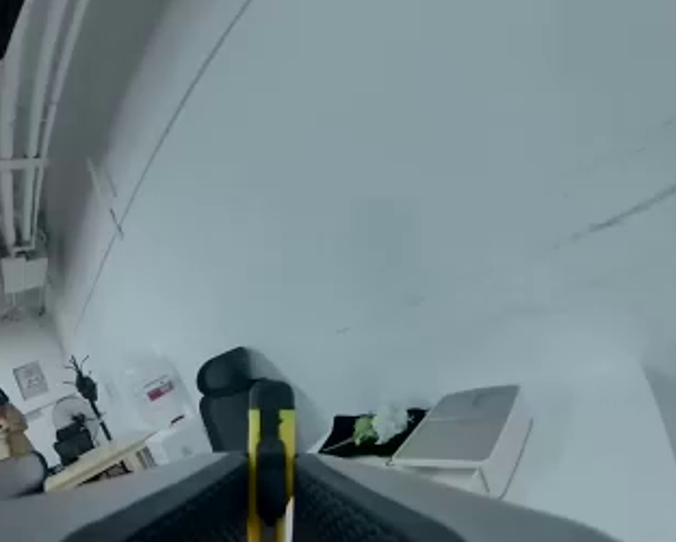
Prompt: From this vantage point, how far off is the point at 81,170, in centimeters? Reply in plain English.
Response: The depth of the point at 81,170 is 195.3 cm.

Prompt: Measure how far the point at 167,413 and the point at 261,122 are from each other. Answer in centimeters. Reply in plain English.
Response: The direct distance between the point at 167,413 and the point at 261,122 works out to 159.6 cm.

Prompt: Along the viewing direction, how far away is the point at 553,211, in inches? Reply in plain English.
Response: Looking through the camera, the point at 553,211 is about 26.5 in away.

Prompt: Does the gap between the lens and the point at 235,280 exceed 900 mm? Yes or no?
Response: Yes.

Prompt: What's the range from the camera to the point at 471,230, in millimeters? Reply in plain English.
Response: The point at 471,230 is at a depth of 774 mm.

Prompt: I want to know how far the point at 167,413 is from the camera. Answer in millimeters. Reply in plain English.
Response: In camera coordinates, the point at 167,413 has a depth of 1594 mm.

